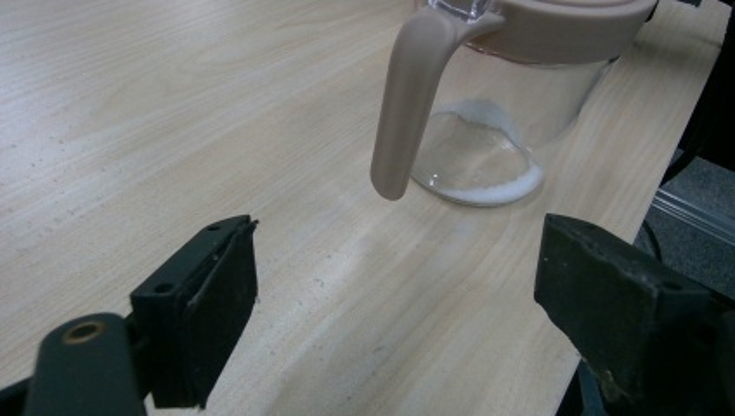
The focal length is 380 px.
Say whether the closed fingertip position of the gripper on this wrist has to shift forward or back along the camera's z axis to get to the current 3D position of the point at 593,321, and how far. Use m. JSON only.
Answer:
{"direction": "back", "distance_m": 0.040}

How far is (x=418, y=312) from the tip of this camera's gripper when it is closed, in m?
0.048

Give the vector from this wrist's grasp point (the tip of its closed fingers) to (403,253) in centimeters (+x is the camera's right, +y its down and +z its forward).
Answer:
(0.6, 1.2, 4.9)

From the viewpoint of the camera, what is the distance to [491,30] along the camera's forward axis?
11.3cm

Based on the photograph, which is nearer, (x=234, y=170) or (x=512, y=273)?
(x=512, y=273)

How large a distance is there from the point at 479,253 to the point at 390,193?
0.052 meters

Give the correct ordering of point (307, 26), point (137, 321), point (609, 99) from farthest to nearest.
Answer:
point (307, 26) → point (609, 99) → point (137, 321)

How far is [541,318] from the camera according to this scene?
5.87 inches

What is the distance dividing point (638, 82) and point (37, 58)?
40.1cm

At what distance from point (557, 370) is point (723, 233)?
115.8cm

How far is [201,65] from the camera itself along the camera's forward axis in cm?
23.8

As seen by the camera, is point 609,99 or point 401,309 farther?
point 609,99

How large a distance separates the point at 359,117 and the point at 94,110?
0.145m

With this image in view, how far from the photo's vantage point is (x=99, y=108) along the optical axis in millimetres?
204

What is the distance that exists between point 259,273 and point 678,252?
3.602ft

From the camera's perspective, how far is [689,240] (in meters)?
0.928

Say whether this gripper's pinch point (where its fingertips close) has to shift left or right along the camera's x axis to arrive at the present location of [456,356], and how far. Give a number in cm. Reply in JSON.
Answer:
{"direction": "right", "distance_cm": 2.3}

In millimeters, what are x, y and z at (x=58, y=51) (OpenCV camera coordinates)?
(-194, -99, 234)

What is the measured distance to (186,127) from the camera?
200 mm

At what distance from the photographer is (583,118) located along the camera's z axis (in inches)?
9.34

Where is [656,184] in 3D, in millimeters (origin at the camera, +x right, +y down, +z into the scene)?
(158, -13, 204)

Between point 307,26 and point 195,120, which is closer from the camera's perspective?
point 195,120

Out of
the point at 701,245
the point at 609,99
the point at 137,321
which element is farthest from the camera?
the point at 701,245

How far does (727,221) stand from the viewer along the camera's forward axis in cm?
93.8

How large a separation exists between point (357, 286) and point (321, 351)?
0.029 metres

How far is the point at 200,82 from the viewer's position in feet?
0.744

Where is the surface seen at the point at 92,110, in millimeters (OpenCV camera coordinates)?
(-150, -54, 203)
